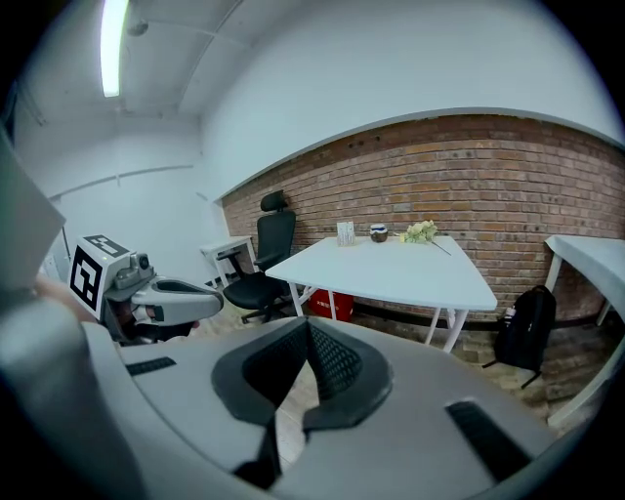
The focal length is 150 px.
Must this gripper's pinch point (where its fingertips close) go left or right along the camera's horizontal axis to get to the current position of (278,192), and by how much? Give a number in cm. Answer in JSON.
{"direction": "left", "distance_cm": 29.7}

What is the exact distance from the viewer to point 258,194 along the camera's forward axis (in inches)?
64.35

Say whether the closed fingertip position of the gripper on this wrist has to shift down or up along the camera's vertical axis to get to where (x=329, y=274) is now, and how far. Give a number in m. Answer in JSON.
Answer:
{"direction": "down", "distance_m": 0.046}

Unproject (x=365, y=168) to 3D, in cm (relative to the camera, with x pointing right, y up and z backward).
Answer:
(36.2, 53.0, -89.4)

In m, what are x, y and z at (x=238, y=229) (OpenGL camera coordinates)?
(-1.146, 0.268, -2.168)

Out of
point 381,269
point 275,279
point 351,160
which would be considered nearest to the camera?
point 381,269

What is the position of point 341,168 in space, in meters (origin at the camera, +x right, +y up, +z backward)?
(0.214, 0.574, -0.993)

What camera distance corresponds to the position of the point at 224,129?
1.467 metres

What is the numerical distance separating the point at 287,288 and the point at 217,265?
1083 millimetres

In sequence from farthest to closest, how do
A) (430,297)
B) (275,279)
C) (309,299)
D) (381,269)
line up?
1. (309,299)
2. (275,279)
3. (381,269)
4. (430,297)

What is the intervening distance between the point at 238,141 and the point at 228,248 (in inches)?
51.69

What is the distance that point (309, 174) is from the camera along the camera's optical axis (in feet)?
3.810

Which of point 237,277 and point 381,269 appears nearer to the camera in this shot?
point 381,269

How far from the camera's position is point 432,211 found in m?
0.736

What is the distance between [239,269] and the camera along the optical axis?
1.331 meters

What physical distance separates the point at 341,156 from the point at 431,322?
144.4 cm

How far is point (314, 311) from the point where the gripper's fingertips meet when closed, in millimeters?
1362

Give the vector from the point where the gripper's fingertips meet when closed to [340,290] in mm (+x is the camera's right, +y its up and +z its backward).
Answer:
(91, -76, -317)

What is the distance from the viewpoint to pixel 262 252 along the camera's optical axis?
1412 mm

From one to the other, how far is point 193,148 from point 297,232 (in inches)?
98.45

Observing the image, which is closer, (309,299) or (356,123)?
(356,123)

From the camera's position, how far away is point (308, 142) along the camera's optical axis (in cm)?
92.7

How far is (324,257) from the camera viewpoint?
27.70 inches

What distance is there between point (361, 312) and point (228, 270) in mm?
2323

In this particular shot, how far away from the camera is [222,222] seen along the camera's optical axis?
237.6 centimetres

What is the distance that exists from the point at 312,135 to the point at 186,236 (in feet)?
7.639

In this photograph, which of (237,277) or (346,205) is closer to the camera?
(346,205)
